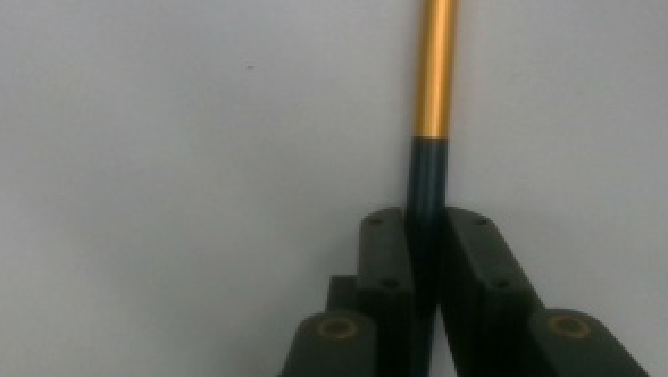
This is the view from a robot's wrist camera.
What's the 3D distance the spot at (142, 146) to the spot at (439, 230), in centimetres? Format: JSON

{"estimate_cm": 7}

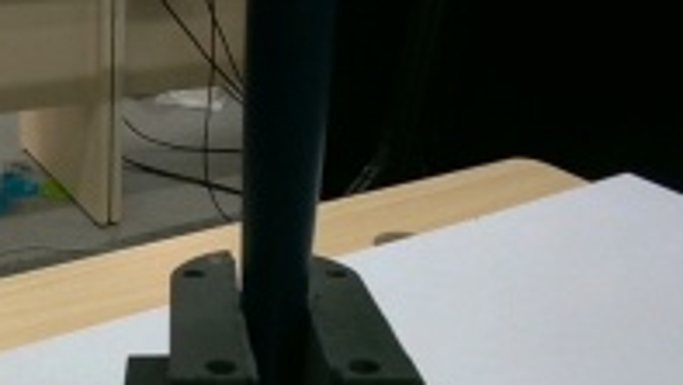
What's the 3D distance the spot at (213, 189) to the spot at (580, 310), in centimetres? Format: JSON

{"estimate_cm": 163}

